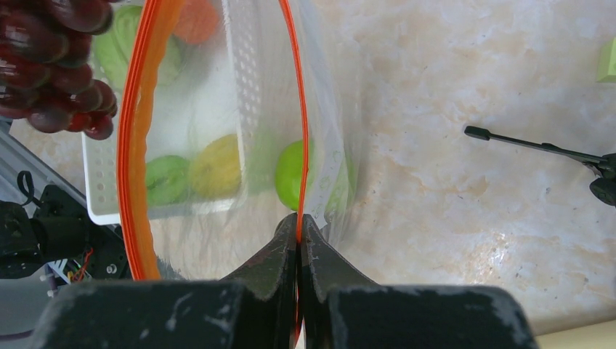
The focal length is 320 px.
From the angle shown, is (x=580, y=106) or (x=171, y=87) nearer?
(x=580, y=106)

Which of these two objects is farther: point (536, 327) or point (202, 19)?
point (202, 19)

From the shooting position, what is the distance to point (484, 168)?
0.30m

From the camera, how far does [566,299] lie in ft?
0.92

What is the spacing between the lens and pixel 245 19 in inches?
12.63

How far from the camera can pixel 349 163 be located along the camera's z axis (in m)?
0.35

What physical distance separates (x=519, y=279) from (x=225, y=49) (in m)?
0.41

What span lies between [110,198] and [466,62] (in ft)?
1.38

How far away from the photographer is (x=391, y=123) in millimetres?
332

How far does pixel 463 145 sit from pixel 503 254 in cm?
11.1

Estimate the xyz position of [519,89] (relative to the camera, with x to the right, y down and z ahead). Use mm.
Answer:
(200, -83, 295)

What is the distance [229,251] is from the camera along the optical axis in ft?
1.29

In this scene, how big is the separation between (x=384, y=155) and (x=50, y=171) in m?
0.52

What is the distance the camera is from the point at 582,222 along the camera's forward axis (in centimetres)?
27.7

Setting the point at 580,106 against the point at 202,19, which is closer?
the point at 580,106

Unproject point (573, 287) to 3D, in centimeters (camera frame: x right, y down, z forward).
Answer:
(23.8, 9.9, 27.8)

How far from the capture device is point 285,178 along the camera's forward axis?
304 mm

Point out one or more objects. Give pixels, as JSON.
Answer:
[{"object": "zipper", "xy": [301, 87]}]
